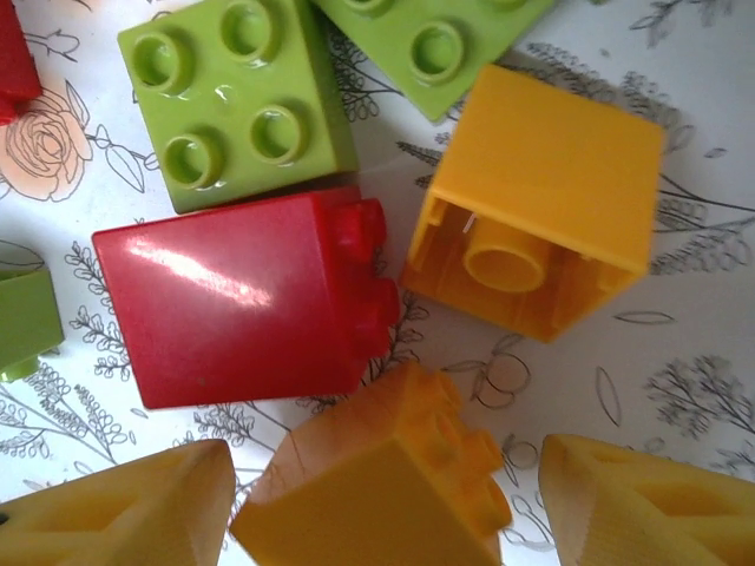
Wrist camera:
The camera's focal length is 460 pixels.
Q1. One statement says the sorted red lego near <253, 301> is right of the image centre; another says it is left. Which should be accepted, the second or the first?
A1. The second.

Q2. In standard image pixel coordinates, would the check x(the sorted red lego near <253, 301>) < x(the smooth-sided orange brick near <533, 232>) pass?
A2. Yes.

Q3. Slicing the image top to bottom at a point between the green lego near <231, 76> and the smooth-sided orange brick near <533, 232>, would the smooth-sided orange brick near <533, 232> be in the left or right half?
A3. Right.

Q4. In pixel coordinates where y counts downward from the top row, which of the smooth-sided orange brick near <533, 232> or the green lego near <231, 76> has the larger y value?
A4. The smooth-sided orange brick.

